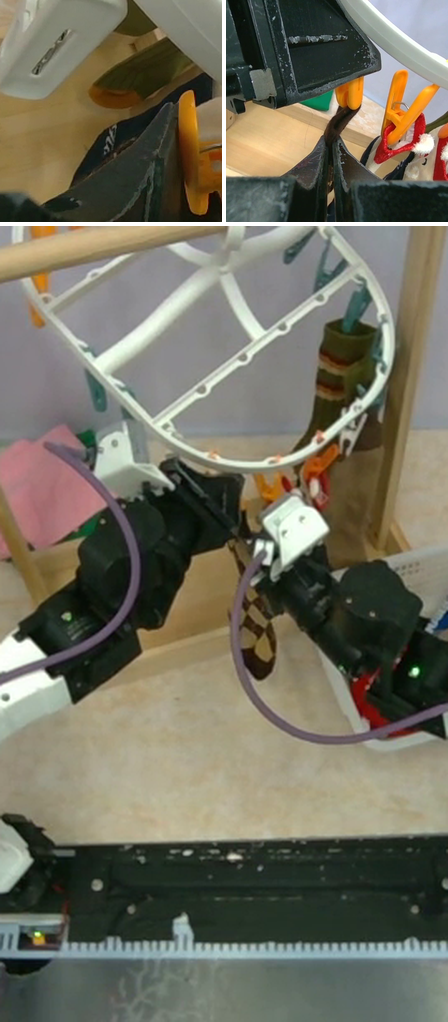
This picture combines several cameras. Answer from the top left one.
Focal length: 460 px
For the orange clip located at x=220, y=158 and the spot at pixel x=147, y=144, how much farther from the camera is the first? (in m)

0.022 meters

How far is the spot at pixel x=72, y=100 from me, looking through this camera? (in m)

0.546 meters

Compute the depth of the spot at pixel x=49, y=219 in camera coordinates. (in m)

0.044 meters

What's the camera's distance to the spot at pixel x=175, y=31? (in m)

0.085 meters

